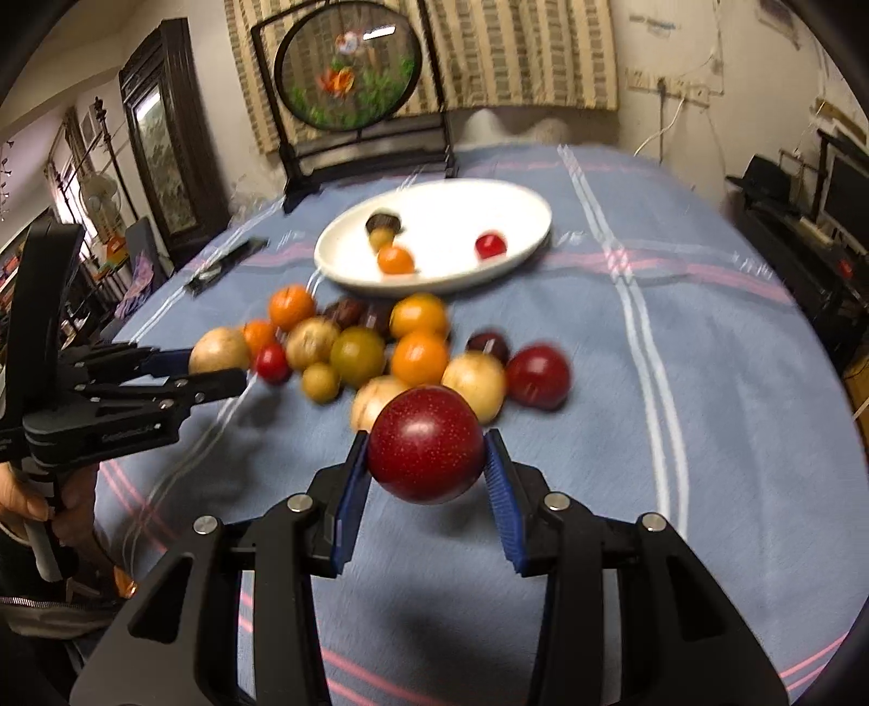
distance from camera to the tan fruit at (218, 349), in metres? Just the number. 0.177
Can you tell whether the dark red fruit at (426, 441) is broader than 0.05 m? no
Along the viewing direction, how far away is the dark red fruit at (426, 441), in metres? Just the number. 0.094
